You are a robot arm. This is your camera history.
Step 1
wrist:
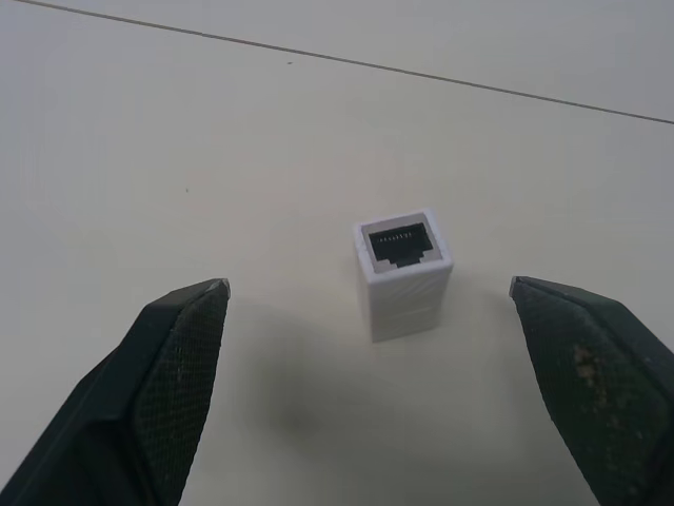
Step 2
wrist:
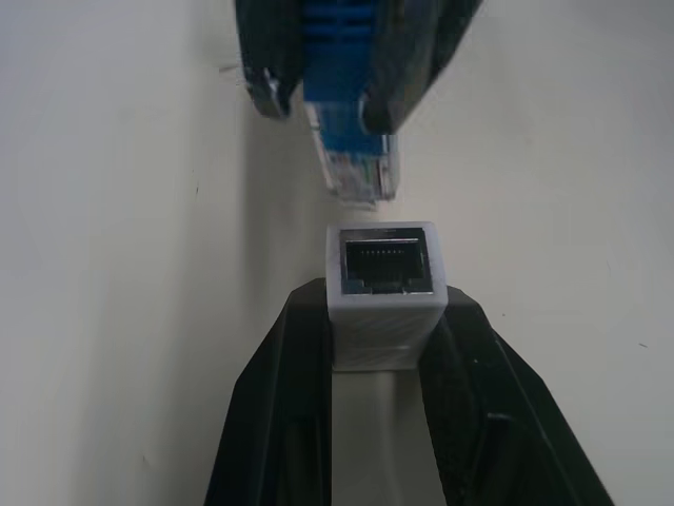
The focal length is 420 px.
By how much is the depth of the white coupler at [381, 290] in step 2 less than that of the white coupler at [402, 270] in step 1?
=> 2.6 cm
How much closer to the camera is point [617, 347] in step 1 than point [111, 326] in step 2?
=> 3.5 cm
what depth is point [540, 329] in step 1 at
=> 8.7 cm
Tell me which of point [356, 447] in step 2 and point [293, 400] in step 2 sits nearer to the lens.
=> Point [293, 400] in step 2
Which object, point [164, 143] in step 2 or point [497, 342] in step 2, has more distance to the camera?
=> Point [164, 143] in step 2
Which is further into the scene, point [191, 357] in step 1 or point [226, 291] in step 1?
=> Point [226, 291] in step 1
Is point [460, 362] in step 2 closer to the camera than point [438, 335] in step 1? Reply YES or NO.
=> YES
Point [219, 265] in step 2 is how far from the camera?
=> 10.6 cm
